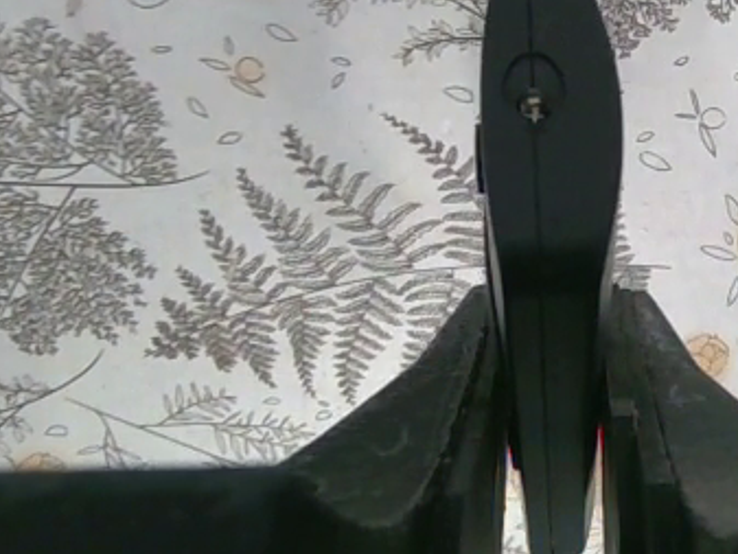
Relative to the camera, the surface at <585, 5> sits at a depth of 3.5 inches.
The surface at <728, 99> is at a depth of 9.9 inches.
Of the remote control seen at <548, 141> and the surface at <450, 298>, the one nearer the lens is the remote control seen at <548, 141>.
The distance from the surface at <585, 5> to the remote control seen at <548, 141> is 0.6 inches.
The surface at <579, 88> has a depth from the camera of 3.4 inches.
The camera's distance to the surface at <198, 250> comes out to 11.9 inches.
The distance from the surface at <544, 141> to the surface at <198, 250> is 8.9 inches.
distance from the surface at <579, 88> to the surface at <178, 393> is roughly 10.2 inches
